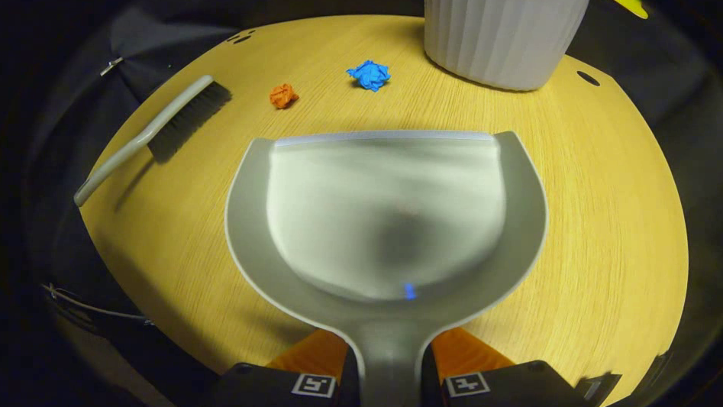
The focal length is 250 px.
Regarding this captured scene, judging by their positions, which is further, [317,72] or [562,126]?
[317,72]

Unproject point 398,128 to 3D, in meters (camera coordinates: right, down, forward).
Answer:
(0.037, -0.086, 0.235)

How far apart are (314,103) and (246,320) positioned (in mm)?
265

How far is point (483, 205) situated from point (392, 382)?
0.145 meters

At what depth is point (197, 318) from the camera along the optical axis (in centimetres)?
16.1

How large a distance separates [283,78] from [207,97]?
119 millimetres

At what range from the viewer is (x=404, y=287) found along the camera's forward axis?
15.3cm

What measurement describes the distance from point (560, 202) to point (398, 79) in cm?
25.1

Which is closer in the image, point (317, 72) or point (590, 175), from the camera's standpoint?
point (590, 175)

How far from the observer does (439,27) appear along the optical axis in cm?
21.1

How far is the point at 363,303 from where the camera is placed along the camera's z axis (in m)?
0.146

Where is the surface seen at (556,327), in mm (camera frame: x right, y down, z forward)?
(155, 116, 126)

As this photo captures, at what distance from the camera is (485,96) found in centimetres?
25.0

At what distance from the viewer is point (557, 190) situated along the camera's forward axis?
18.1 cm

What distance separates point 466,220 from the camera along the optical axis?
0.535ft

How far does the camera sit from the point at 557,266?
150 mm

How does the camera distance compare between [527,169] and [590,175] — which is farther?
[590,175]
